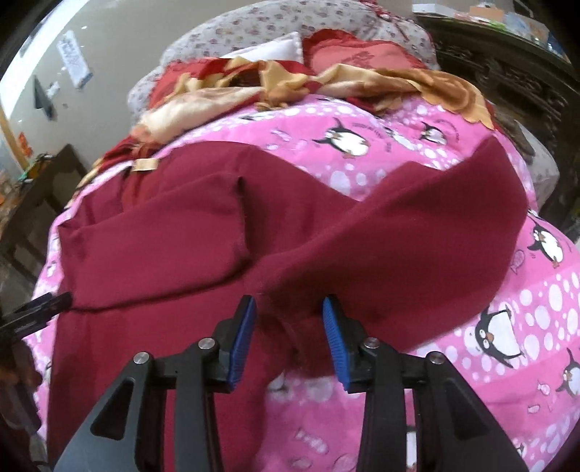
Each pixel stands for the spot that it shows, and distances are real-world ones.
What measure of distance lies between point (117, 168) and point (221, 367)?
426mm

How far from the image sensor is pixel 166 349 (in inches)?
5.37

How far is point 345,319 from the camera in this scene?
94mm

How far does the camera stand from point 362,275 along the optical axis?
0.114m

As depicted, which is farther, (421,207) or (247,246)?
(247,246)

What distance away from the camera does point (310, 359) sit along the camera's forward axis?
119mm

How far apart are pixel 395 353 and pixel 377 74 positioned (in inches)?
15.68

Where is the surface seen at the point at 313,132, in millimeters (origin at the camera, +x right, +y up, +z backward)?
(24, 116, -211)

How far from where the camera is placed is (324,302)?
116mm

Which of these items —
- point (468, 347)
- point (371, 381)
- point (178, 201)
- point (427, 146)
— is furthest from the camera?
point (427, 146)

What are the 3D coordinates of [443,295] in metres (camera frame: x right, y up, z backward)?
(0.095, -0.032, -0.113)

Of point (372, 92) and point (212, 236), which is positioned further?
point (372, 92)

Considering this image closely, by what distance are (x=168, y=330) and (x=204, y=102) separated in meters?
0.316

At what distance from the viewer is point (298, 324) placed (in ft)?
0.392

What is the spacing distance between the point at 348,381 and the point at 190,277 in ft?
0.402

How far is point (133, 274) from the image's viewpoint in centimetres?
16.9

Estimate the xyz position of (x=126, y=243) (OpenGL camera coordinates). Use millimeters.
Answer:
(-179, 1, -194)

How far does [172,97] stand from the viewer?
1.314 ft

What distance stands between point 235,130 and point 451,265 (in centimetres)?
25.2

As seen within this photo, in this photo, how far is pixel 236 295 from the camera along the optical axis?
0.131 m

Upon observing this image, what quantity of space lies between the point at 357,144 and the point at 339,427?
23.3 centimetres

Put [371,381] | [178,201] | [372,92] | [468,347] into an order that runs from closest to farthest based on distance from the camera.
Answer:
[371,381] < [468,347] < [178,201] < [372,92]
